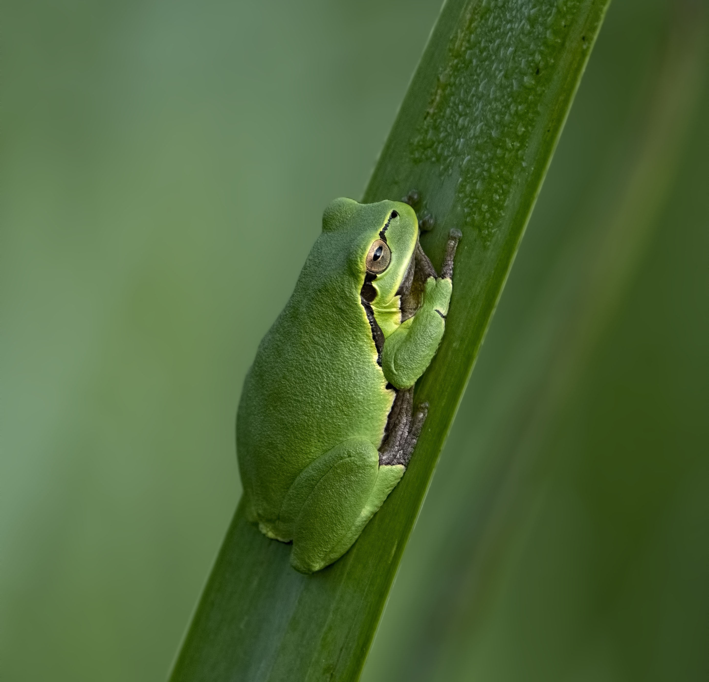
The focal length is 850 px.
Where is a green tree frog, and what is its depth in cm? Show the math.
Location: (341, 380)
Endpoints: (293, 564), (395, 201)
Apparent size = √((395 − 293)² + (564 − 201)²) = 377 px
Physical size ≈ 4.0 cm
Distance = focal length × physical size / apparent size = 850 × 4.0 / 377 = 9.0 cm
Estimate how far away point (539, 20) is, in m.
0.075
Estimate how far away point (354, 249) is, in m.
0.089
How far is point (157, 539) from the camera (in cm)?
12.0
